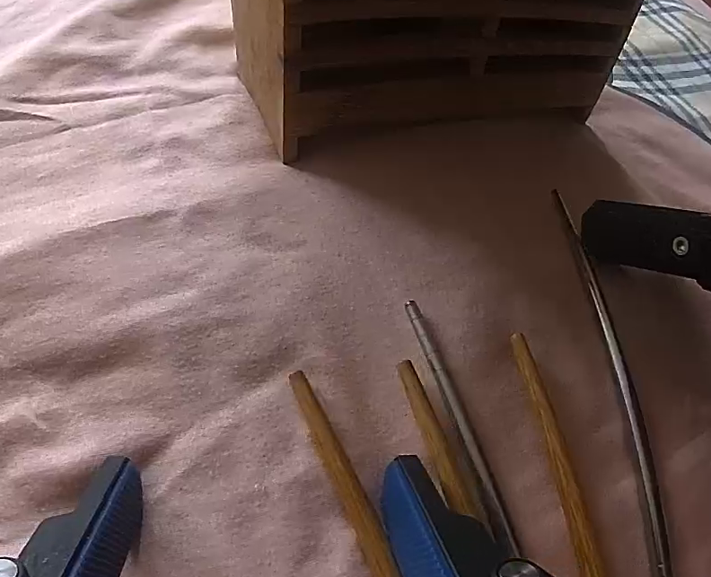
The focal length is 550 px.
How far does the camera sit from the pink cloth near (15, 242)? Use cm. 13.9
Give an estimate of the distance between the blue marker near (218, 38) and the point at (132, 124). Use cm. Not found
